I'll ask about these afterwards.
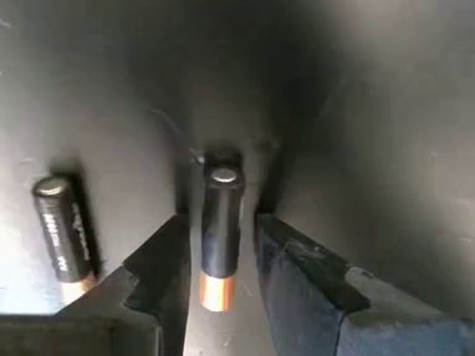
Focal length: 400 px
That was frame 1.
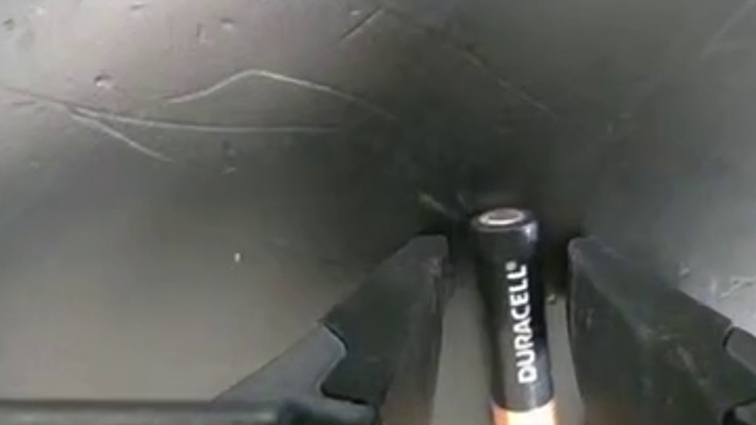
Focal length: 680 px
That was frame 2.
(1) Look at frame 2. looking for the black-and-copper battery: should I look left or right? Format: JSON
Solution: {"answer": "right"}
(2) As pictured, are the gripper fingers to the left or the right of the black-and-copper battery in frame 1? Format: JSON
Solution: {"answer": "right"}
